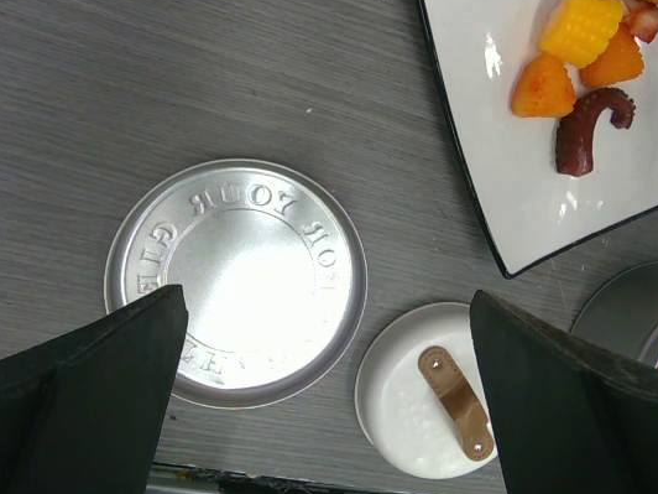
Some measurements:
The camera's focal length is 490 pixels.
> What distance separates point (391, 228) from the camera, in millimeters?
About 283 millimeters.
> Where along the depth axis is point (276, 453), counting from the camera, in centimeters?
About 29.4 centimeters.
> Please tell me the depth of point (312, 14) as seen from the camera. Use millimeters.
About 253 millimeters.
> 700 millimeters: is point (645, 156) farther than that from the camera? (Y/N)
N.
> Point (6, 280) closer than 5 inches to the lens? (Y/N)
N.
